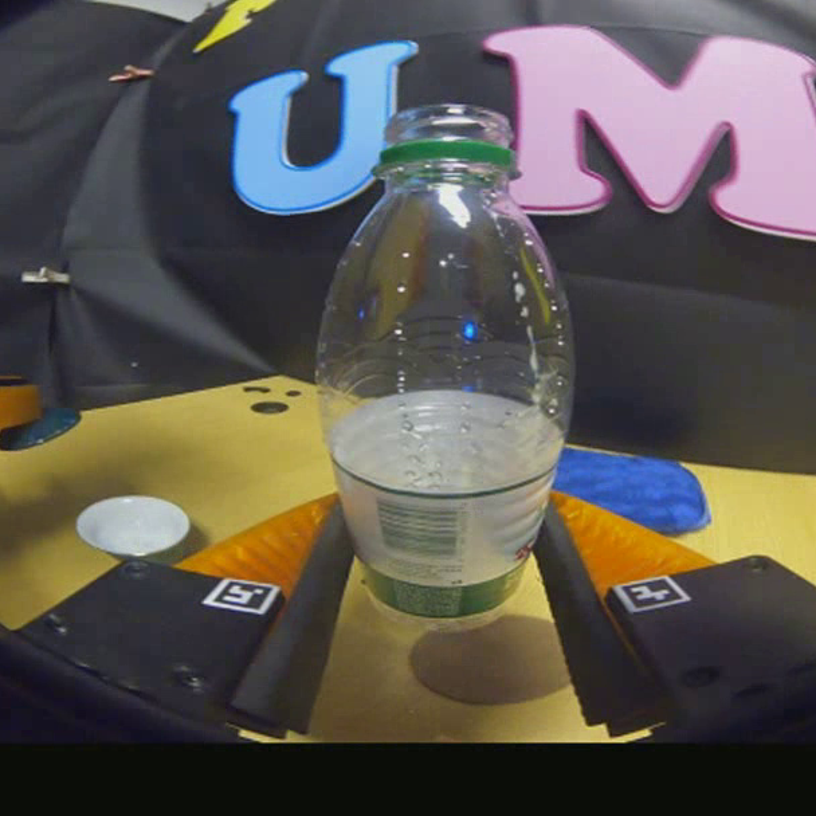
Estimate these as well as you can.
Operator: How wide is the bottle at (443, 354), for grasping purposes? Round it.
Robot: The real-world width of the bottle at (443, 354) is close to 6 cm.
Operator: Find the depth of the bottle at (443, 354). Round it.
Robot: From where the picture was taken, the bottle at (443, 354) is about 9 cm away.
